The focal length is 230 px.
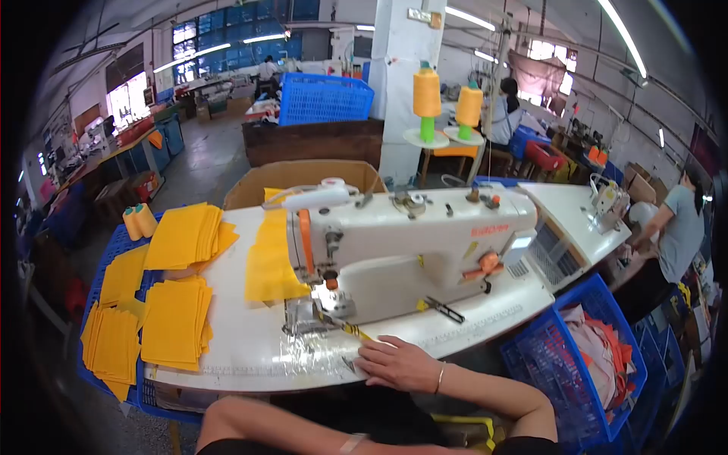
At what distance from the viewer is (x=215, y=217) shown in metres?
0.547

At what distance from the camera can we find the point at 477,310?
474 mm

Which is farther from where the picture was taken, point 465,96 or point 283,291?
point 465,96

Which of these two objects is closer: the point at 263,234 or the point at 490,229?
the point at 490,229

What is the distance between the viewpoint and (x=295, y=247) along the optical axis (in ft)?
1.059

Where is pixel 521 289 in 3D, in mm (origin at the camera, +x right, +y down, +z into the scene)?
(401, 163, 522)

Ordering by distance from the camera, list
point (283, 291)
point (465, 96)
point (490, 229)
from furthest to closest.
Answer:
1. point (465, 96)
2. point (283, 291)
3. point (490, 229)

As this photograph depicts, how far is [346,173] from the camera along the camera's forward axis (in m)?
1.100

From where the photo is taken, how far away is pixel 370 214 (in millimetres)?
341

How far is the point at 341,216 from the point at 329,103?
1.236 metres

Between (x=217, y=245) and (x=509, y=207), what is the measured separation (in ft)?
2.274

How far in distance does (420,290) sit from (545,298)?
1.219 feet

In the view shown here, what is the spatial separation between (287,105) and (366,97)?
51.0cm

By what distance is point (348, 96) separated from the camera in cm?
129.7

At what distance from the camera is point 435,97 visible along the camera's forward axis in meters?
0.474

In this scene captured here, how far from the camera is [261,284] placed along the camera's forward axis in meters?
0.467

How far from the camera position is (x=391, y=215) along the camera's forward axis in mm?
345

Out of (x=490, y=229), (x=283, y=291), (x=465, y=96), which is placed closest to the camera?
(x=490, y=229)

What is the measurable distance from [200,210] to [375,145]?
1295 millimetres

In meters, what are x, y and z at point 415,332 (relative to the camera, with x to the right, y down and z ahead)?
(0.086, 0.207, 0.431)

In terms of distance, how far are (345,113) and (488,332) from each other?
4.720ft

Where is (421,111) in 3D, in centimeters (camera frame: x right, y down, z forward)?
(11.7, -28.3, 50.2)
